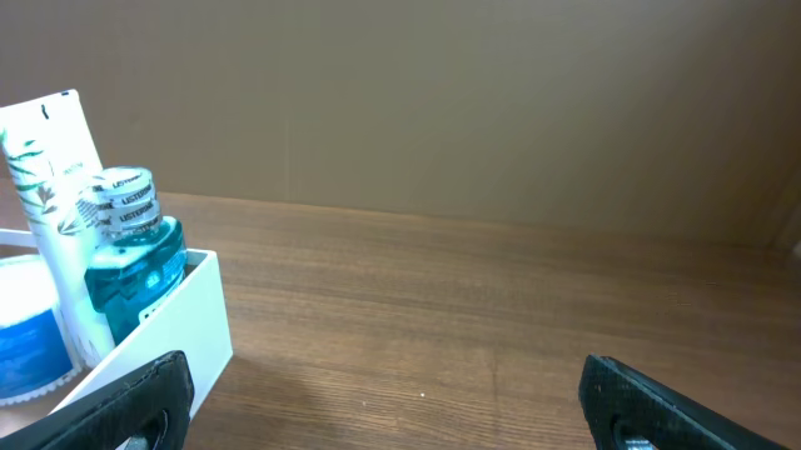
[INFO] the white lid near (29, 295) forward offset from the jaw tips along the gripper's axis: 16 cm
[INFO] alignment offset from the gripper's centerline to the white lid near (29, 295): left by 25 cm, down by 9 cm
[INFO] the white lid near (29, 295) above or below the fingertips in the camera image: above
